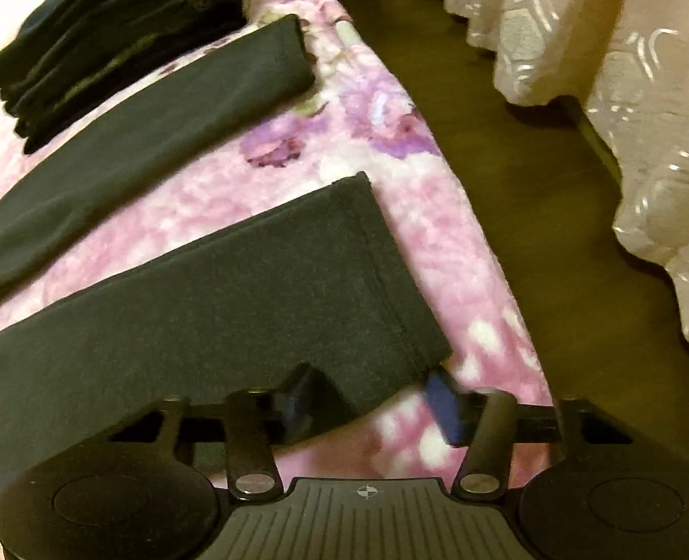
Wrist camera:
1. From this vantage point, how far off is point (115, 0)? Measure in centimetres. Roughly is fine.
25
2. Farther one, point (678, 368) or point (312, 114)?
point (678, 368)
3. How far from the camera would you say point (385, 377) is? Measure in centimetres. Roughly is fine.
15
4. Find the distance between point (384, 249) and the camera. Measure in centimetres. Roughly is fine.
16
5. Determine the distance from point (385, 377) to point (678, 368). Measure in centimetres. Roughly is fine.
82
